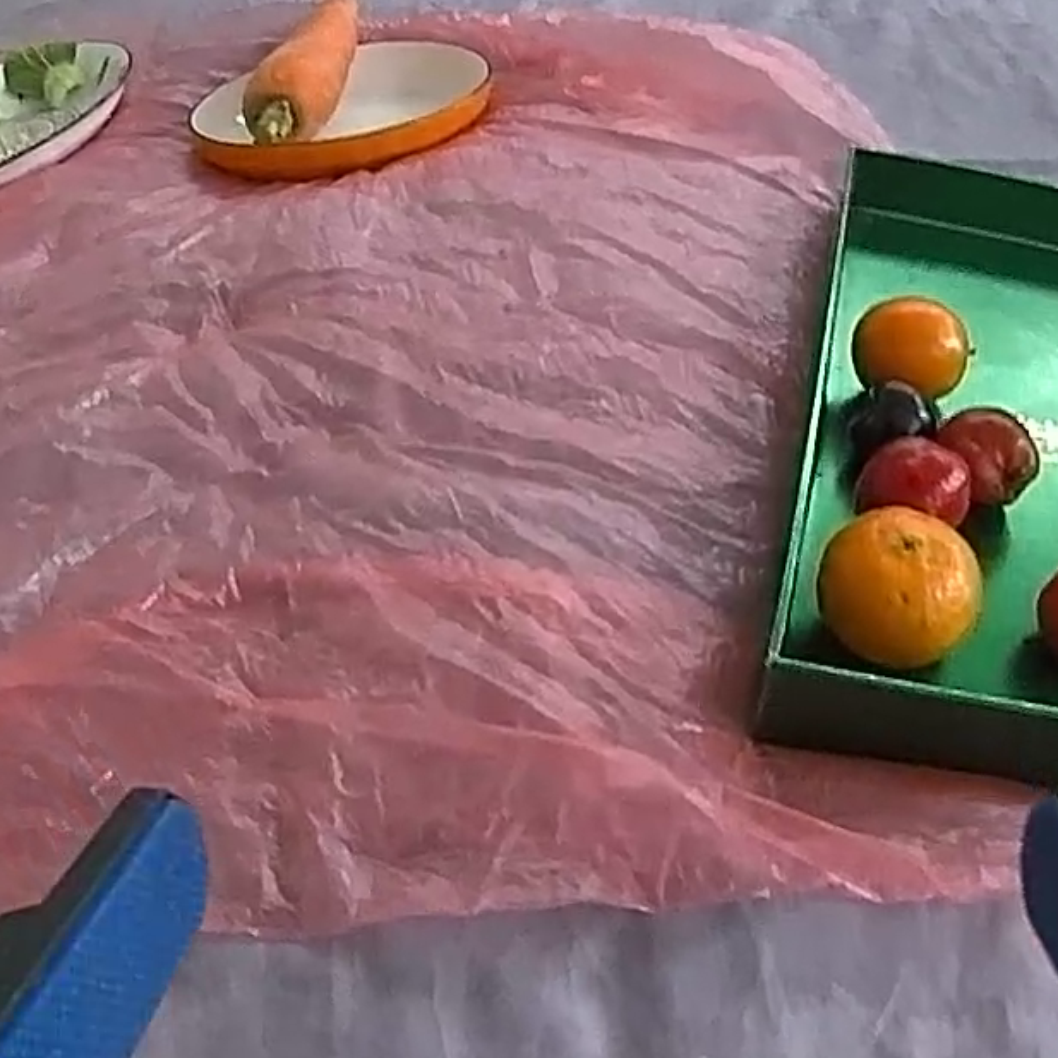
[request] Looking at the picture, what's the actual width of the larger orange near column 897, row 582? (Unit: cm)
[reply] ~4.4cm.
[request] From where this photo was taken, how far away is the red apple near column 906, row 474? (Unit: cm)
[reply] ~30.3cm.
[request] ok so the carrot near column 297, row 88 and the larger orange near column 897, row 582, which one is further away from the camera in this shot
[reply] The carrot.
